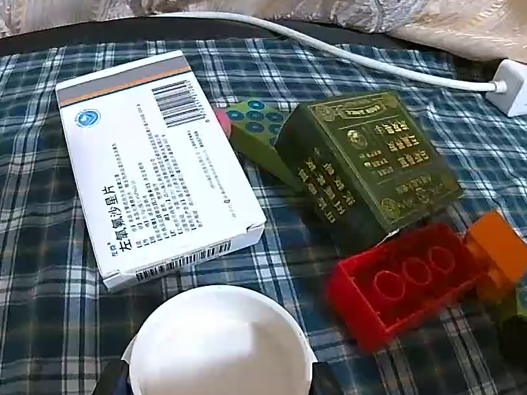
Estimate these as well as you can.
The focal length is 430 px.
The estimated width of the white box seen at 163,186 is 0.062 meters.
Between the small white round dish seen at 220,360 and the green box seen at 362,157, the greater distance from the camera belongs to the green box.
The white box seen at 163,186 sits 0.158 meters from the camera.
